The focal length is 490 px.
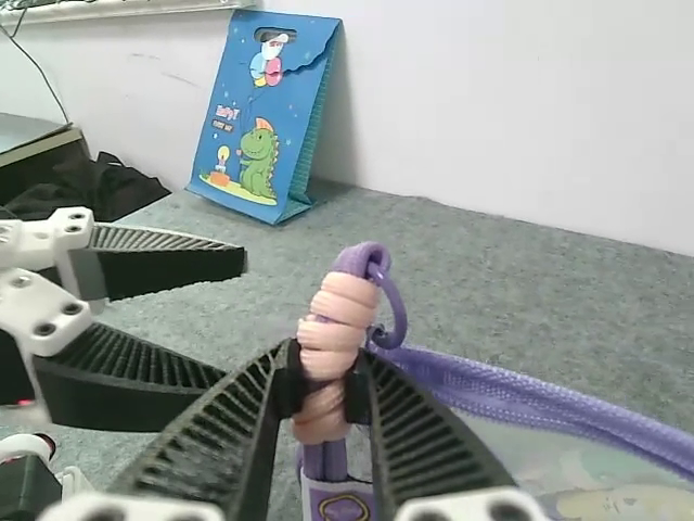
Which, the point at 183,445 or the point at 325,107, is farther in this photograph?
the point at 325,107

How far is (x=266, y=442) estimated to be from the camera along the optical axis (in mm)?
100

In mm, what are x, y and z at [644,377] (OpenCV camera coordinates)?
(213, 86, 364)

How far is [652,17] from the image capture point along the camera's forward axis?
1.351ft

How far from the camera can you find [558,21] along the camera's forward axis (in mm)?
455

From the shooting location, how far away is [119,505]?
0.234 ft

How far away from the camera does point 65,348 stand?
14.2cm

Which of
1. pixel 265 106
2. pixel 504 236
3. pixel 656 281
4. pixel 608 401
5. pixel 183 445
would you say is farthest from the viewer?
pixel 265 106

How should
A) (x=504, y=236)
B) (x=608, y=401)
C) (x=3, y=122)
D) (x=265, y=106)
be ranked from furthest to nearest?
(x=3, y=122) → (x=265, y=106) → (x=504, y=236) → (x=608, y=401)

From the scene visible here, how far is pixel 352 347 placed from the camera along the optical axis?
120mm

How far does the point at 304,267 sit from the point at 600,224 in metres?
0.32

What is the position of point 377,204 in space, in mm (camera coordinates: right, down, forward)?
(27, -76, 653)

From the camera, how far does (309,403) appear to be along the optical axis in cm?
12.2

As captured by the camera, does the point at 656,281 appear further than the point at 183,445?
Yes

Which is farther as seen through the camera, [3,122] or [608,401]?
[3,122]

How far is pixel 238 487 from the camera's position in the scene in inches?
3.18

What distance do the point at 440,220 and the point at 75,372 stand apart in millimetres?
501

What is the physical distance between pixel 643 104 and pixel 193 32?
630 millimetres

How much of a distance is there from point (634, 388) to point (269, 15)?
1.958 feet

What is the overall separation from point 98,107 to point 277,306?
0.82m

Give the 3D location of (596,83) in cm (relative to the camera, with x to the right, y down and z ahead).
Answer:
(22.4, -16.7, 46.2)

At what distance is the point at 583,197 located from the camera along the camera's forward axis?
1.711 feet

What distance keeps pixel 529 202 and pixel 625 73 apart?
0.533ft
